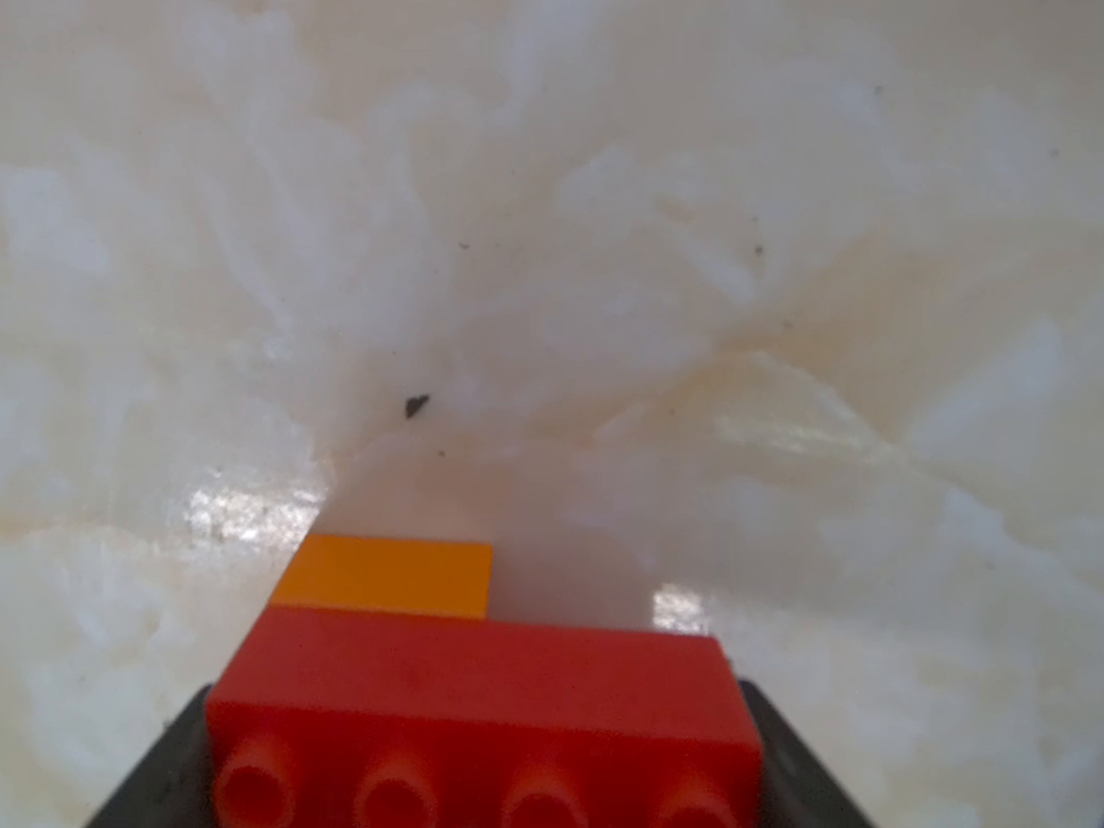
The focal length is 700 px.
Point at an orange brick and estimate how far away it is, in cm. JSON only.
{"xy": [383, 575], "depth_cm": 10.9}
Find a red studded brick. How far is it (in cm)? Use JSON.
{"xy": [481, 773], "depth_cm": 7.5}
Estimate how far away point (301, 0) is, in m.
0.100
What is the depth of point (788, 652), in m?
0.114
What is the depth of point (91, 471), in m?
0.119
